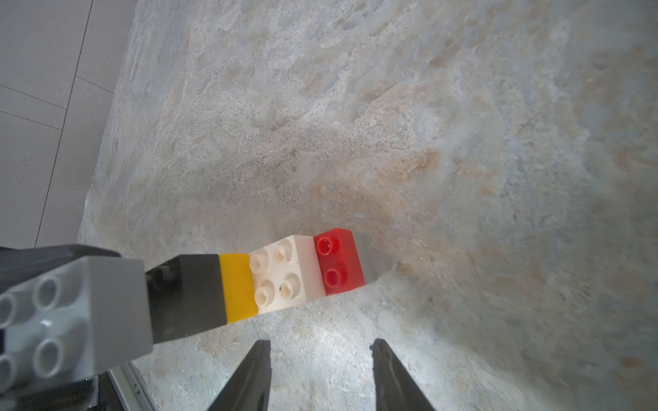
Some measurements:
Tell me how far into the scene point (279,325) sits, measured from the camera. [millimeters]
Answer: 187 mm
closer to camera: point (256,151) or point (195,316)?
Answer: point (195,316)
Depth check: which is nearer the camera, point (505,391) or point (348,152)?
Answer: point (505,391)
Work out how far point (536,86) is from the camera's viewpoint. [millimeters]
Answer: 119 mm
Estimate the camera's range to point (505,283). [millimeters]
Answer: 117 mm
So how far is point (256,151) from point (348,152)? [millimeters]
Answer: 98 mm
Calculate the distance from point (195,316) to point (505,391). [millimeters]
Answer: 152 mm
